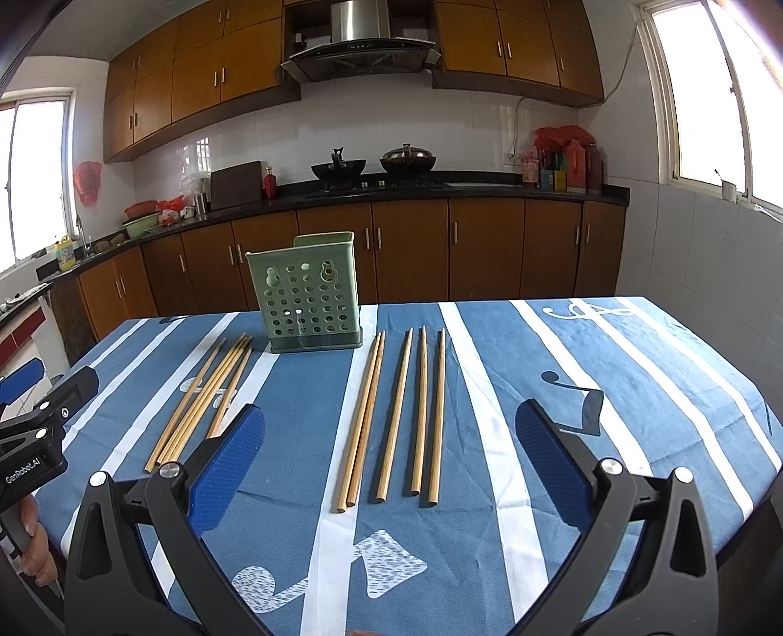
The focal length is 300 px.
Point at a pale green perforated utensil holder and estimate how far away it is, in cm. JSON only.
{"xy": [306, 283], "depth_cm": 34.8}
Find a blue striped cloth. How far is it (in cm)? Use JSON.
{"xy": [398, 566], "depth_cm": 14.7}
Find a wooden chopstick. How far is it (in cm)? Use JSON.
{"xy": [381, 493], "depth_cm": 19.7}
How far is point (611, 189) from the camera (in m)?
1.408
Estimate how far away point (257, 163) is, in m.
1.698
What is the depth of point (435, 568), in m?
0.144
